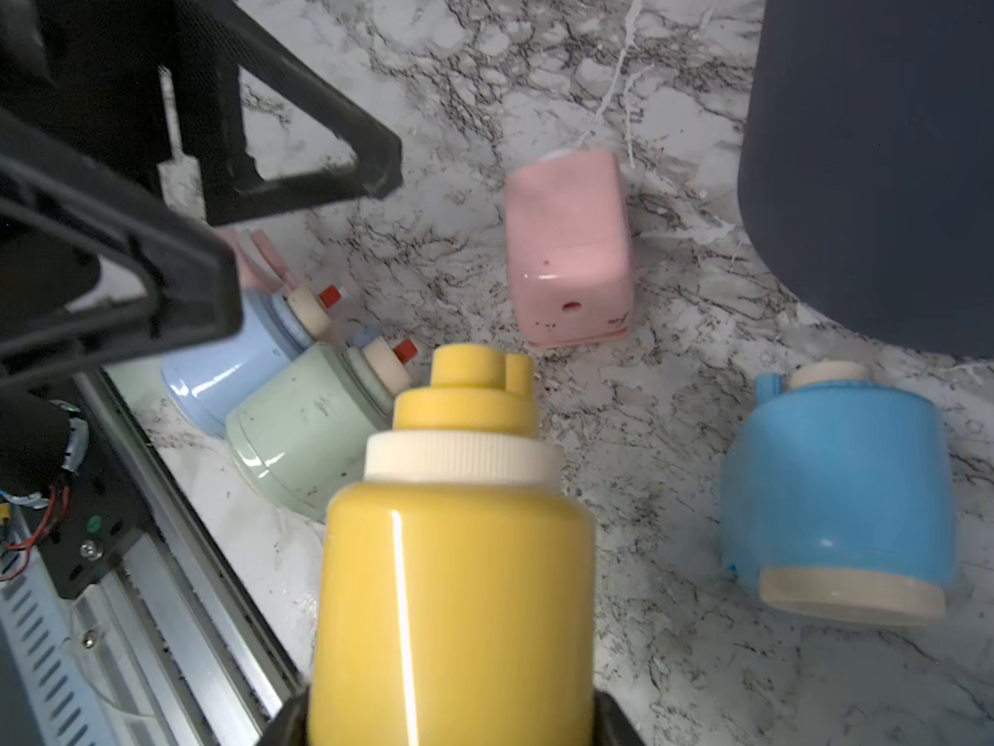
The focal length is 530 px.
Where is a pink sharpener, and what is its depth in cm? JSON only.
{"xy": [566, 208], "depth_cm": 23.5}
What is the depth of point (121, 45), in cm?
14.4
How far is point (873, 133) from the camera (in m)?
0.17
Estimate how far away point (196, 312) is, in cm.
9.1
